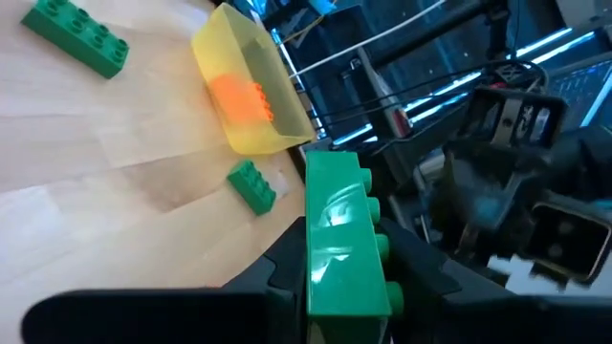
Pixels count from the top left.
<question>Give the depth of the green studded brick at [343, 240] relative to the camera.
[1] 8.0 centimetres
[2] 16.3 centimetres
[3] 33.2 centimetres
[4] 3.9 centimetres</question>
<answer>1</answer>
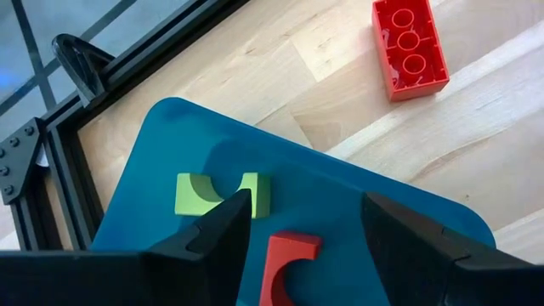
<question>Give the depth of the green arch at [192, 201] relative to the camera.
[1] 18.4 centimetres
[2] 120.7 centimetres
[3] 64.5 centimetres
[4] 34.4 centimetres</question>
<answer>1</answer>
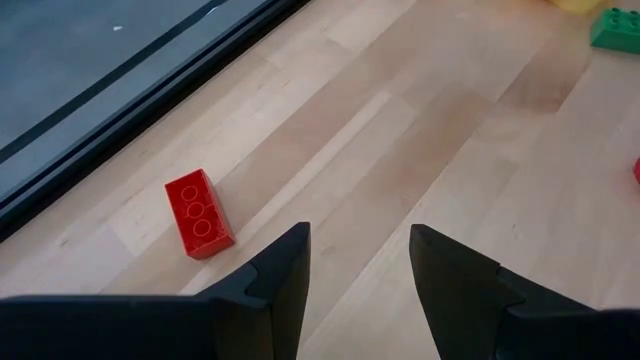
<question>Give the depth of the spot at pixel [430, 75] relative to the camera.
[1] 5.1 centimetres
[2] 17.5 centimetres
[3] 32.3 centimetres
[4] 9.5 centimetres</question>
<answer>3</answer>
